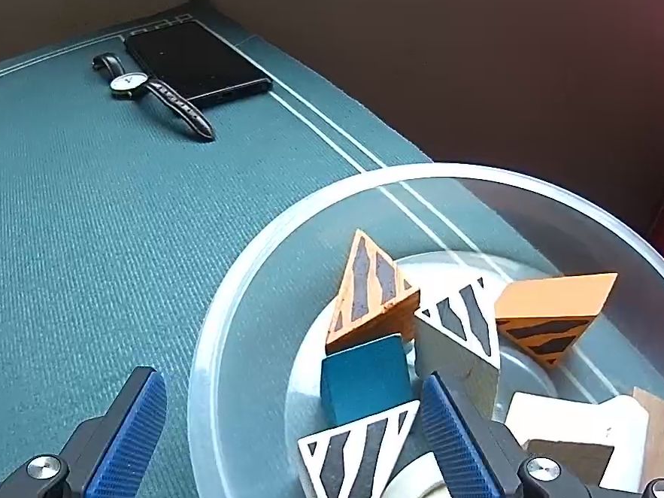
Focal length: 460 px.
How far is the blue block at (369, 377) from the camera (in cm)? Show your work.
Actual size ≈ 3.1 cm
Edge pixels: (320, 394), (407, 365)
Apparent size = √((407 − 320)² + (394 − 365)²) = 92 px
Distance = focal length × actual size ÷ apparent size = 460 × 3.1 ÷ 92 = 15.5 cm
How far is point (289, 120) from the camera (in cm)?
29.8
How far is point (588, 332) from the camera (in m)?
0.185
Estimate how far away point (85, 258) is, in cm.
21.4
